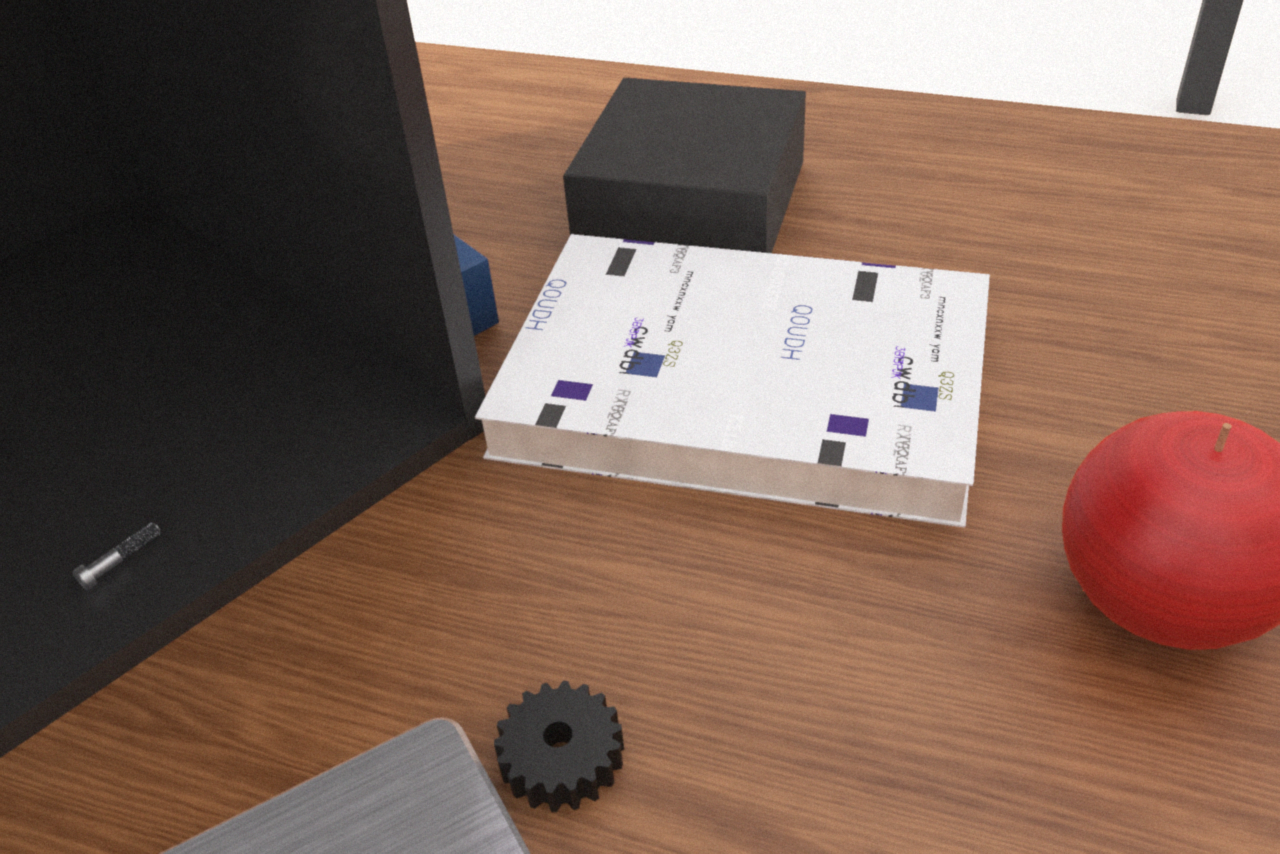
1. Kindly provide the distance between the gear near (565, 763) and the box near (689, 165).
0.314 m
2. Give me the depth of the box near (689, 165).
0.580 m
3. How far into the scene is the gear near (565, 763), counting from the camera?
0.377 m
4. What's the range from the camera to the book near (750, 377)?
0.492 m
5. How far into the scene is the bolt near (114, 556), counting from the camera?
0.447 m
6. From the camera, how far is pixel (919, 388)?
0.480 m
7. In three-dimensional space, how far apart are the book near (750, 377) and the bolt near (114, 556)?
0.257 m
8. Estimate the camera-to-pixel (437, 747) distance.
0.385 m
